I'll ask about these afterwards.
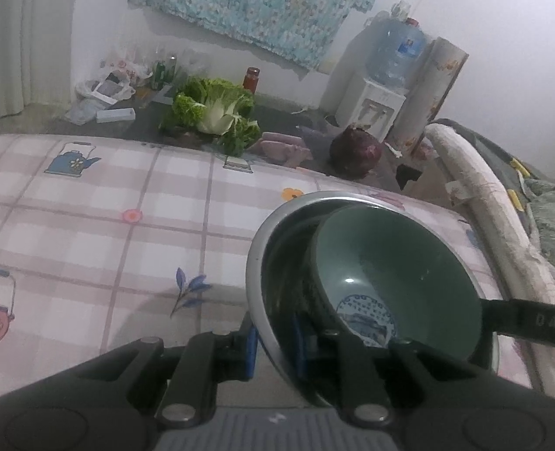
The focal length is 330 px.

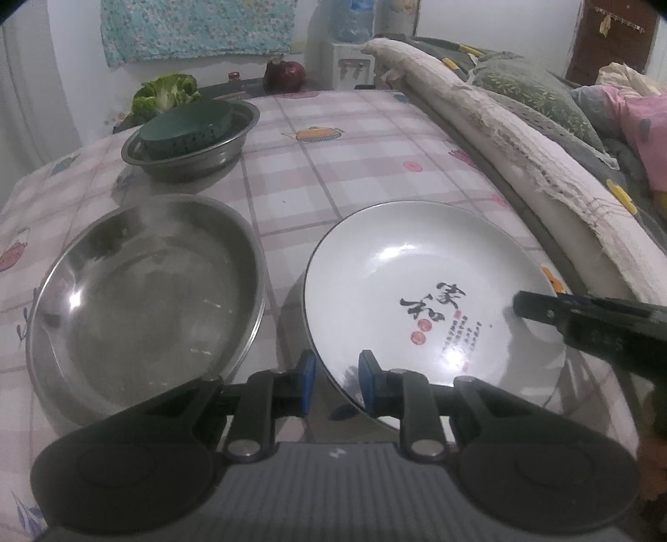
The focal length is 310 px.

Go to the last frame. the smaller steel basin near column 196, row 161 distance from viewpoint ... 27.1 centimetres
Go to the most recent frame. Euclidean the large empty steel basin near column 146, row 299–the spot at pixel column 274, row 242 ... 11.4 centimetres
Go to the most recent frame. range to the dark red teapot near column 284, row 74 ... 54.5 centimetres
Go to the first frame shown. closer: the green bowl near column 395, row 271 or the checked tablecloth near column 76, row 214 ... the green bowl
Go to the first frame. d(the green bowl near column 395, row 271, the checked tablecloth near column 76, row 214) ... 30.0 centimetres
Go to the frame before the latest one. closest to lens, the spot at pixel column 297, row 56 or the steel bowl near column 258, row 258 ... the steel bowl near column 258, row 258
